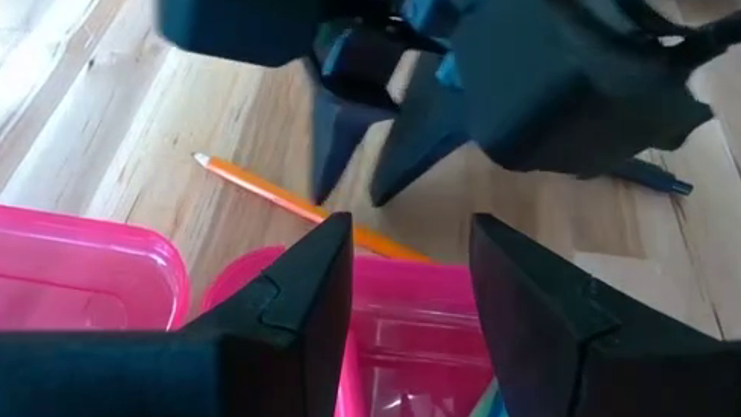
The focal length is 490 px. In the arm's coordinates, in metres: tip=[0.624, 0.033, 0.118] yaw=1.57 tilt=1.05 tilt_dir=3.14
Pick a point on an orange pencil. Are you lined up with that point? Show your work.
Orange pencil: pixel (372, 240)
Spot straight below the gripper: (398, 370)
Error right in the image ~ -0.010 m
Error up in the image ~ 0.056 m
Image right, in the arm's axes = (cos(yaw), sin(yaw)) = (cos(1.57), sin(1.57)) = (0.001, 1.000)
Image up, in the arm's axes = (-sin(yaw), cos(yaw)) = (-1.000, 0.001)
Move = error right * image right + error up * image up = -0.010 * (0.001, 1.000) + 0.056 * (-1.000, 0.001) = (-0.056, -0.010) m
New position = tip + move = (0.624, 0.033) + (-0.056, -0.010) = (0.568, 0.023) m
Length of the move = sqrt((-0.056)**2 + (-0.010)**2) = 0.057 m
Lined up (within 0.02 m)? 0.057 >= 0.02, so no
